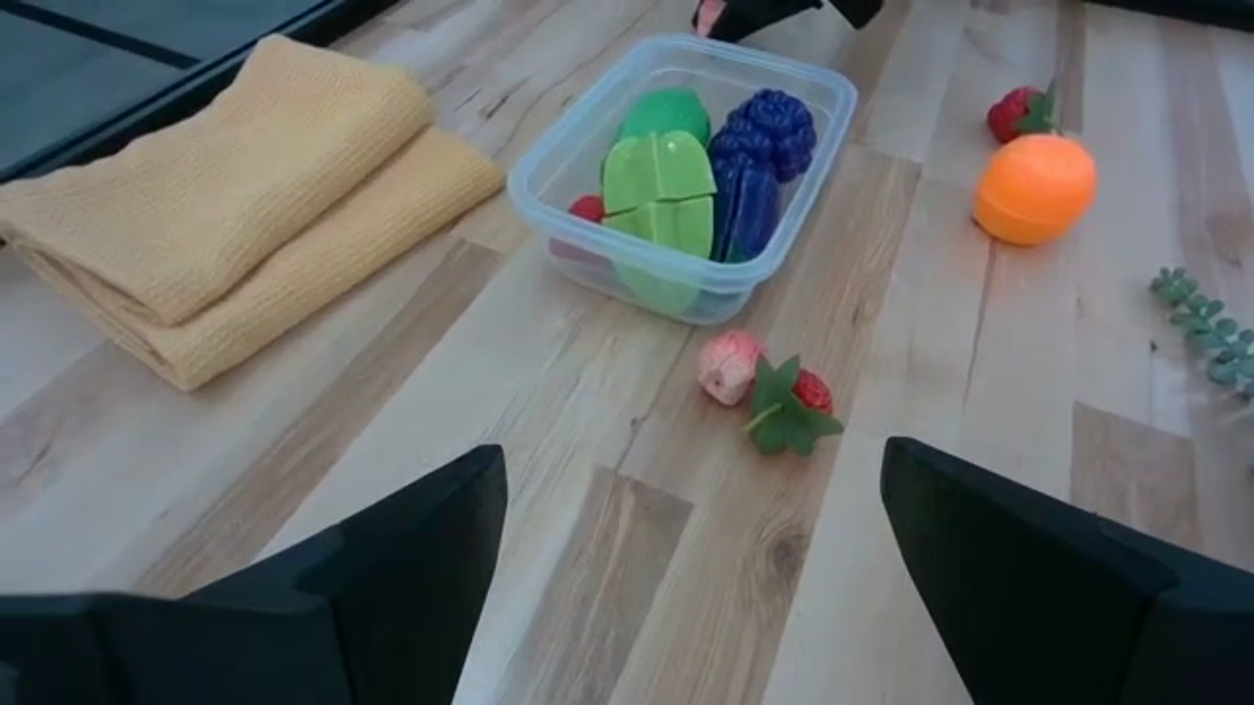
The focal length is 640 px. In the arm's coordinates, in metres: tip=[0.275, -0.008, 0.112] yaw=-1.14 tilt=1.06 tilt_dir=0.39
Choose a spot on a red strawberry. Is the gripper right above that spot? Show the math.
Red strawberry: at (812, 390)
Spot straight below the gripper: (637, 666)
Offset right in the picture ≈ 0.063 m
Offset up in the picture ≈ 0.089 m
Picture right, in the arm's axes = (cos(yaw), sin(yaw)) = (cos(-1.14), sin(-1.14)) = (0.418, -0.909)
Picture up, in the arm's axes = (-sin(yaw), cos(yaw)) = (0.909, 0.418)
Move = offset right × picture right + offset up × picture up = 0.063 × (0.418, -0.909) + 0.089 × (0.909, 0.418) = (0.107, -0.020) m
Target = tip + move = (0.275, -0.008) + (0.107, -0.020) = (0.382, -0.028) m
Length of the move = √(0.107² + (-0.020)²) = 0.109 m
Lined up (within 0.02 m)? 0.109 ≥ 0.02, so no
